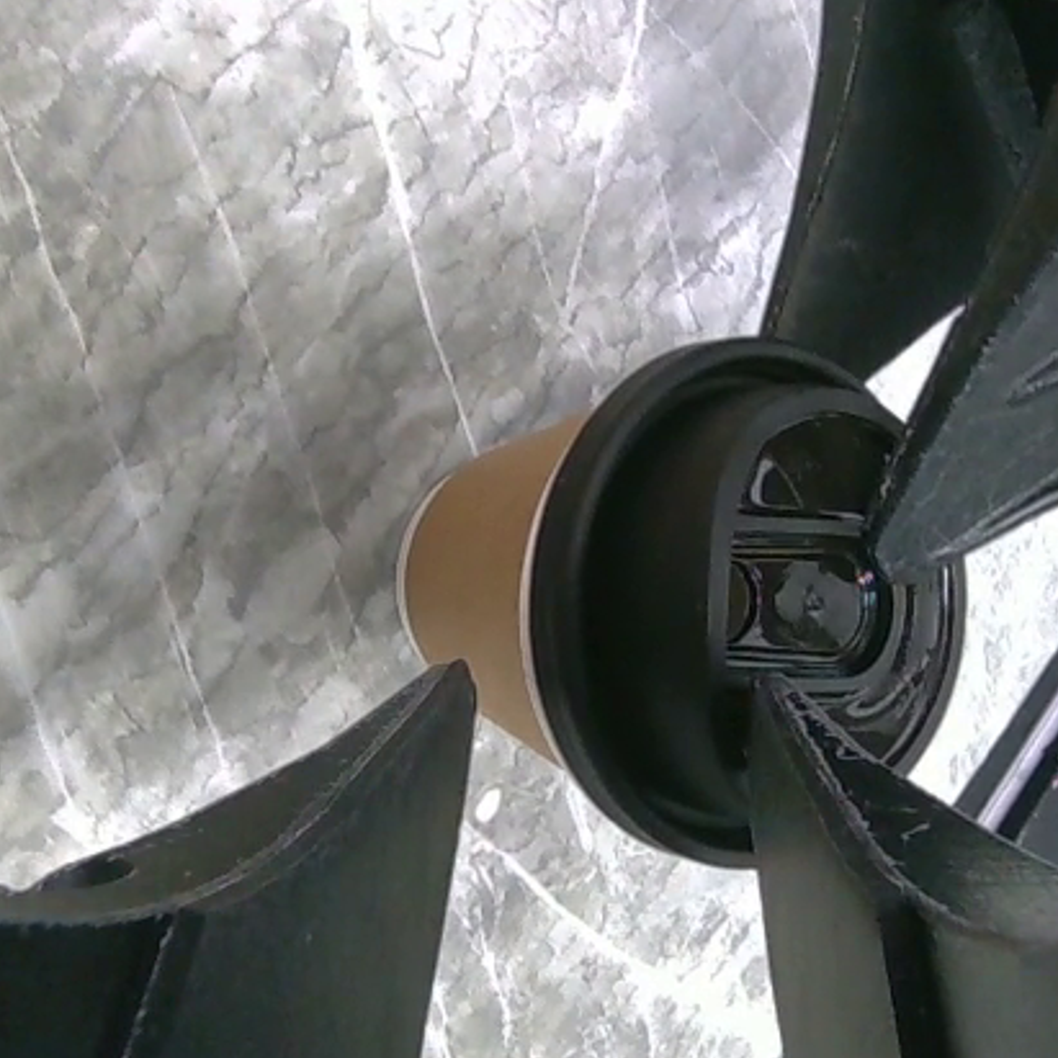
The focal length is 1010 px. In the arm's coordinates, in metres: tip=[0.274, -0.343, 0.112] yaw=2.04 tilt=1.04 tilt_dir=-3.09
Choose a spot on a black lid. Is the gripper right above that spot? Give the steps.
Black lid: pixel (704, 565)
Where the gripper would land: (580, 686)
Gap right in the image ≈ 0.010 m
Gap up in the image ≈ 0.018 m
Image right, in the arm's axes = (cos(yaw), sin(yaw)) = (cos(2.04), sin(2.04)) = (-0.452, 0.892)
Image up, in the arm's axes = (-sin(yaw), cos(yaw)) = (-0.892, -0.452)
Move = gap right × image right + gap up × image up = 0.010 × (-0.452, 0.892) + 0.018 × (-0.892, -0.452) = (-0.021, 0.001) m
Target = tip + move = (0.274, -0.343) + (-0.021, 0.001) = (0.253, -0.342) m
Distance to move = √((-0.021)² + 0.001²) = 0.021 m
Lined up (within 0.02 m)? 0.021 ≥ 0.02, so no
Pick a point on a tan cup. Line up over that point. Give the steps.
Tan cup: pixel (469, 549)
Where the gripper would land: (580, 686)
Gap right in the image ≈ 0.001 m
Gap up in the image ≈ 0.022 m
Image right, in the arm's axes = (cos(yaw), sin(yaw)) = (cos(2.04), sin(2.04)) = (-0.452, 0.892)
Image up, in the arm's axes = (-sin(yaw), cos(yaw)) = (-0.892, -0.452)
Move = gap right × image right + gap up × image up = 0.001 × (-0.452, 0.892) + 0.022 × (-0.892, -0.452) = (-0.020, -0.009) m
Target = tip + move = (0.274, -0.343) + (-0.020, -0.009) = (0.254, -0.352) m
Distance to move = √((-0.020)² + (-0.009)²) = 0.022 m
Lined up already (within 0.02 m)? 0.022 ≥ 0.02, so no
